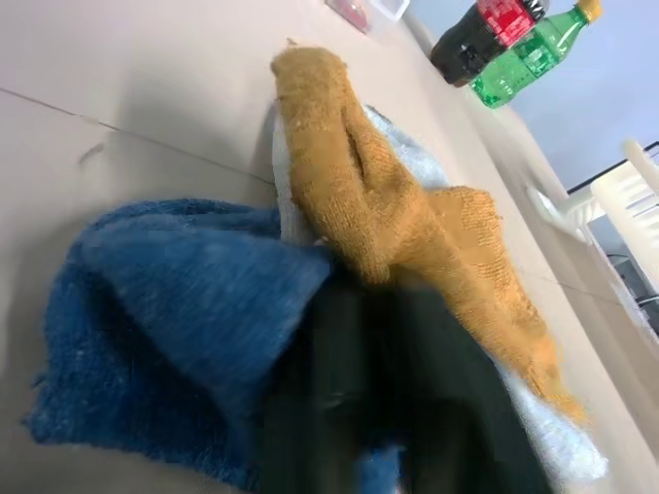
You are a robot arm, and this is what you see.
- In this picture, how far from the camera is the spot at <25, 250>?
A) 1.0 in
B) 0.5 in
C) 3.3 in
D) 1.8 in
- C)
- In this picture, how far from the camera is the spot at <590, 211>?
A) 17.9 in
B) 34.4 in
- A)
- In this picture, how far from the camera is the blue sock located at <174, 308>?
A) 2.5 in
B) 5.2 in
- A)
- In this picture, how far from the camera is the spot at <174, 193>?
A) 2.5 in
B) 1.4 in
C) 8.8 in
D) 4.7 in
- D)
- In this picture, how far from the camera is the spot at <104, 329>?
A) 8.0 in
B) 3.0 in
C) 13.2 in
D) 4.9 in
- B)
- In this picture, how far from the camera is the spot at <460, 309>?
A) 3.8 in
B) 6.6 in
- A)
